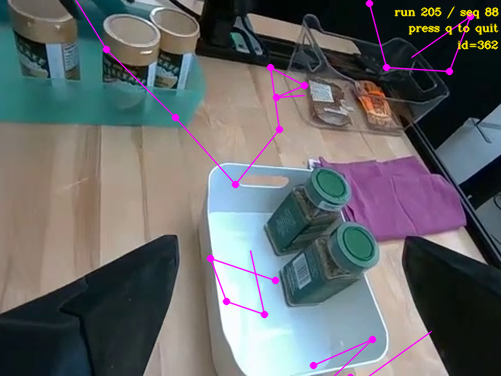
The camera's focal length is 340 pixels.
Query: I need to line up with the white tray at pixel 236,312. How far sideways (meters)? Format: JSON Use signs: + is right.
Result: {"right_m": -0.032}
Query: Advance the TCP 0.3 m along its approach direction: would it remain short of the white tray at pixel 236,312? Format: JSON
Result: {"answer": false}
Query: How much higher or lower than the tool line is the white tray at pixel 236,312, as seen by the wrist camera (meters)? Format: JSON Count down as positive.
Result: {"down_m": 0.173}
